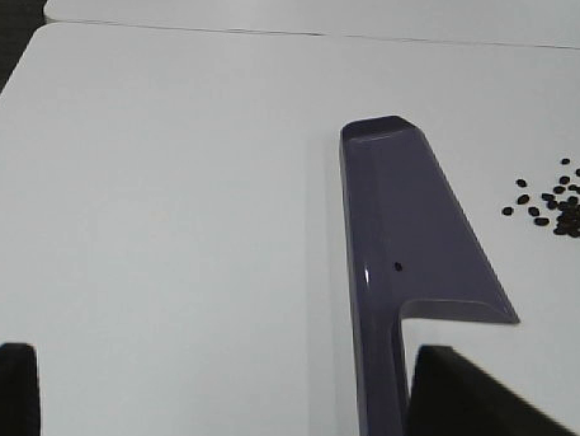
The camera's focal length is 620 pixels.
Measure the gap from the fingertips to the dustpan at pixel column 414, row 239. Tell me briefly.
The dustpan at pixel column 414, row 239 is 15 in away.
